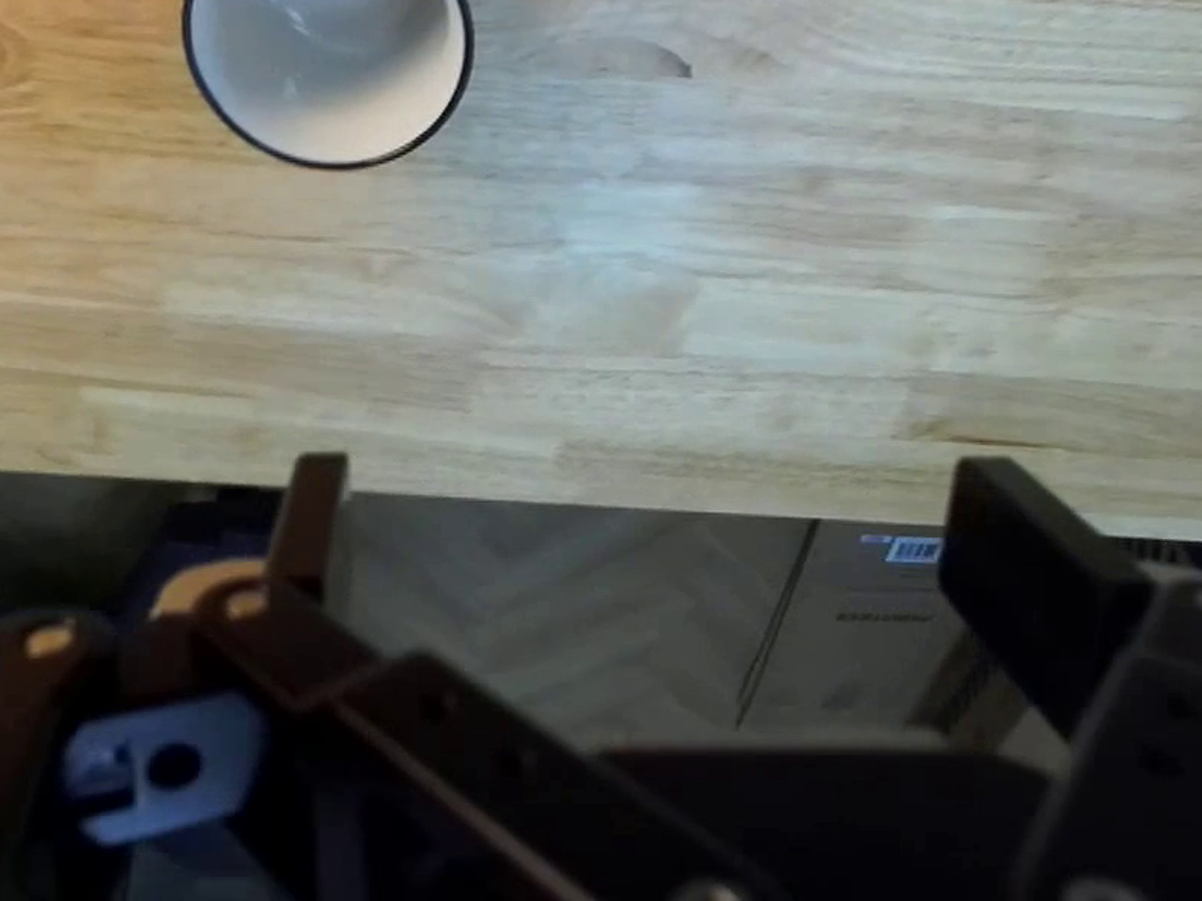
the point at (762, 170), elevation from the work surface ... 0.0cm
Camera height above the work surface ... 43.1cm
